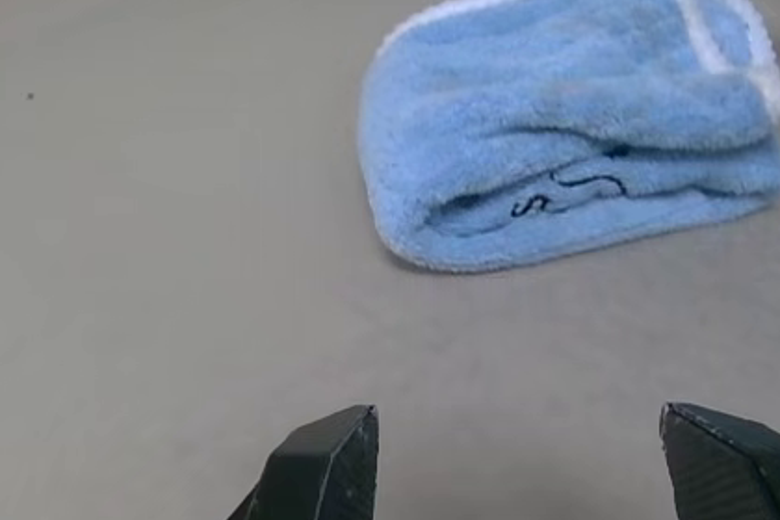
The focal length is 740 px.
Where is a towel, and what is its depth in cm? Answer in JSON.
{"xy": [571, 114], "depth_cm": 21.0}
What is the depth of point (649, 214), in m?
0.230
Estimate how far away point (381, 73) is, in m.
0.248
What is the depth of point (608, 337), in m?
0.213
